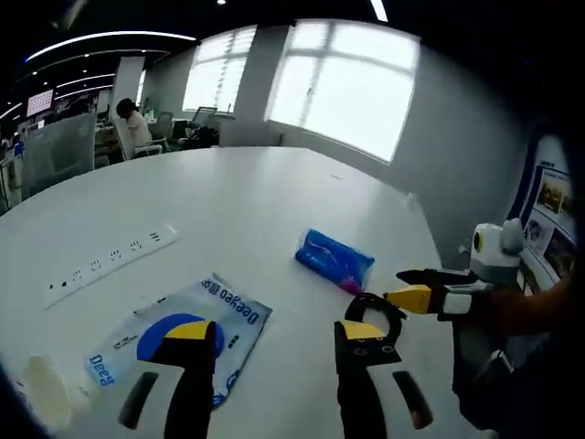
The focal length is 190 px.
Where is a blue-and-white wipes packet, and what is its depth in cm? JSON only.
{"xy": [240, 317], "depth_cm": 21.1}
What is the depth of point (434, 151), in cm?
130.5
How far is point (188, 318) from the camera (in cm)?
19.4
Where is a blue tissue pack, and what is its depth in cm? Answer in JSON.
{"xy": [330, 258], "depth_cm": 31.4}
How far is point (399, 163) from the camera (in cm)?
159.4
